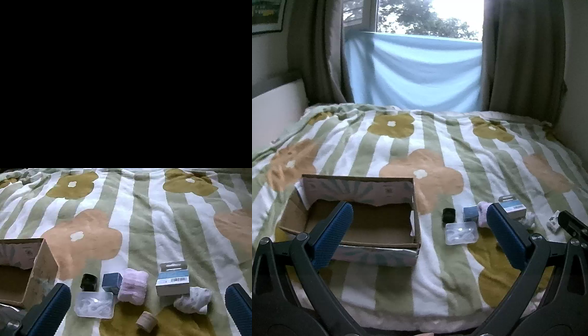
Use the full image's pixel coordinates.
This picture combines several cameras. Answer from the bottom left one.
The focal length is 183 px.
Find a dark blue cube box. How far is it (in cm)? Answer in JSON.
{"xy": [112, 282], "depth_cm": 38.2}
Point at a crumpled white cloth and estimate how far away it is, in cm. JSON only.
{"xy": [193, 300], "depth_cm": 34.1}
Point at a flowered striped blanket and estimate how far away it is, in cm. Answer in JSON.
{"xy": [177, 224], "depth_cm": 53.4}
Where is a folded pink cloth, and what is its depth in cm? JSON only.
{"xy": [133, 290], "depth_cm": 35.8}
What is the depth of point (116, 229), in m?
0.556
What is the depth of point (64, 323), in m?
0.324
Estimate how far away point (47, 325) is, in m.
0.072
